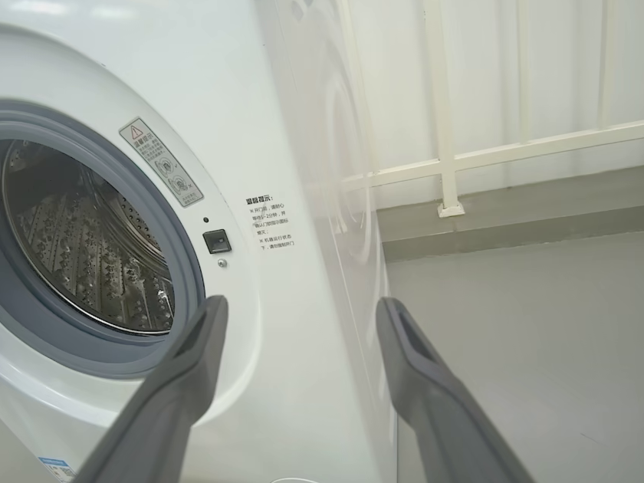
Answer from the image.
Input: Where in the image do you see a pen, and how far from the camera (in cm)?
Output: I can't spot any pen.
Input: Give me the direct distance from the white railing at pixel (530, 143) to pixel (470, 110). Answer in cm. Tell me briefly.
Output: Straight line: 17.9 cm.
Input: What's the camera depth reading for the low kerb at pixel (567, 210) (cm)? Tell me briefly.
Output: Estimated at 101.7 cm.
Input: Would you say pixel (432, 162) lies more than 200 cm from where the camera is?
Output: No
